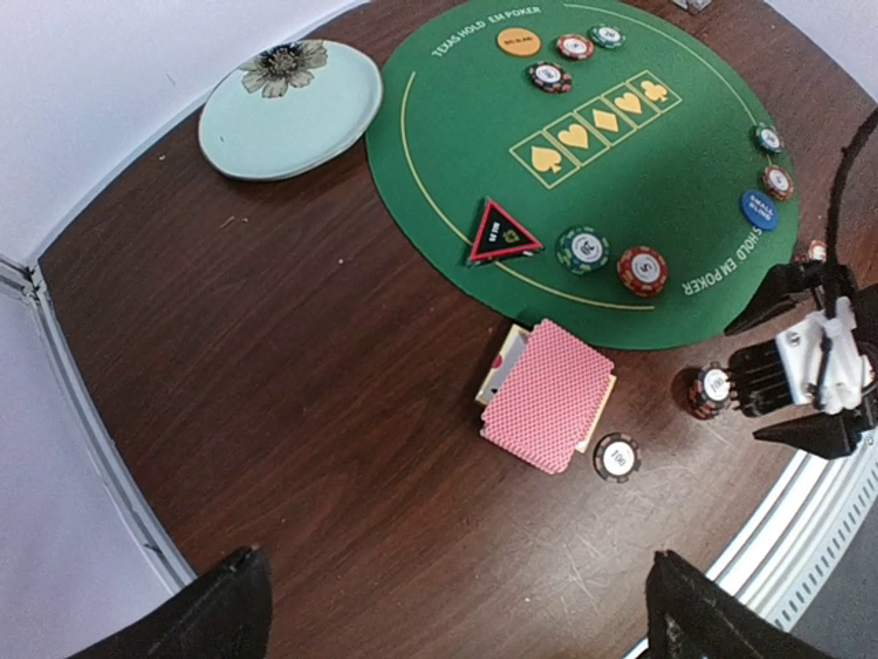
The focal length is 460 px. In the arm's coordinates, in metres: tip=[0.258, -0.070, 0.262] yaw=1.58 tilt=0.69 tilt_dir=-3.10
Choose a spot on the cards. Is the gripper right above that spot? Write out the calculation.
Cards: pixel (546, 412)
Where the gripper would land: (462, 501)
Gap right in the image ≈ 0.060 m
Gap up in the image ≈ 0.064 m
Image right, in the arm's axes = (cos(yaw), sin(yaw)) = (cos(1.58), sin(1.58)) = (-0.009, 1.000)
Image up, in the arm's axes = (-sin(yaw), cos(yaw)) = (-1.000, -0.009)
Move = gap right * image right + gap up * image up = 0.060 * (-0.009, 1.000) + 0.064 * (-1.000, -0.009) = (-0.065, 0.059) m
Goal = tip + move = (0.258, -0.070) + (-0.065, 0.059) = (0.193, -0.011) m
Length of the move = sqrt((-0.065)^2 + 0.059^2) = 0.088 m
Lined up (within 0.02 m)? 0.088 >= 0.02, so no
